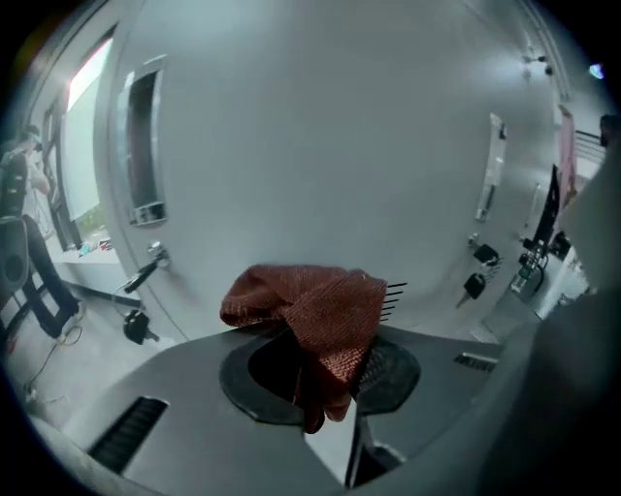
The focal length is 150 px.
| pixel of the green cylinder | no green cylinder visible |
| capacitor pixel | no capacitor in view |
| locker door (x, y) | 320,137 |
